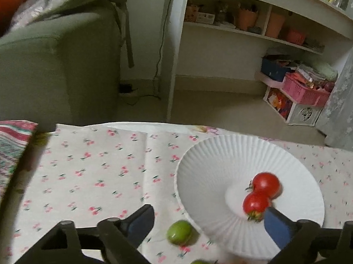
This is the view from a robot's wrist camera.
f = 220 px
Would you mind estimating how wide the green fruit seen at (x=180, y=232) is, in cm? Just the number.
2.8
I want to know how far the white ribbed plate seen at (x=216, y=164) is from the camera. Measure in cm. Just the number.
32.3
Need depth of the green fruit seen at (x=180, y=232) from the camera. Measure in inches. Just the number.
9.3
